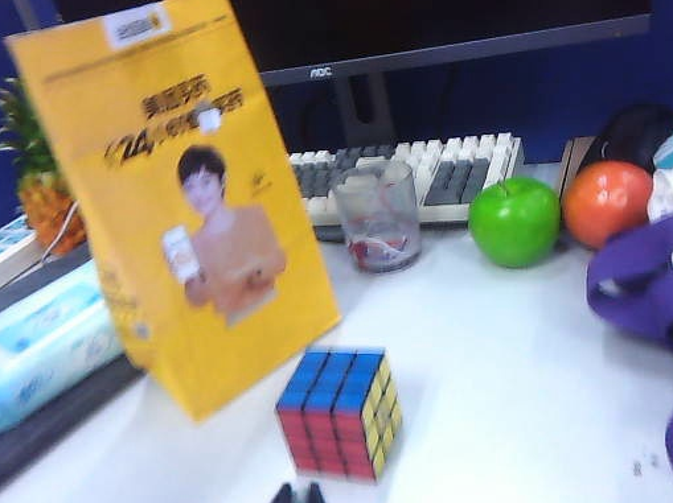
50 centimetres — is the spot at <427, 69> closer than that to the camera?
nope
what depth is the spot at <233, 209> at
around 44.3 centimetres
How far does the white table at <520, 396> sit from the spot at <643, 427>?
around 7.8 centimetres
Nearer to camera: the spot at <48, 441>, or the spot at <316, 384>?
the spot at <316, 384>
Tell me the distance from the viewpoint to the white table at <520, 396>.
around 41.1 centimetres
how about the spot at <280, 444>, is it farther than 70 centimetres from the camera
nope
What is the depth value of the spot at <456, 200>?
around 61.8 centimetres
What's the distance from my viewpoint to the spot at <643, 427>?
around 36.5 centimetres
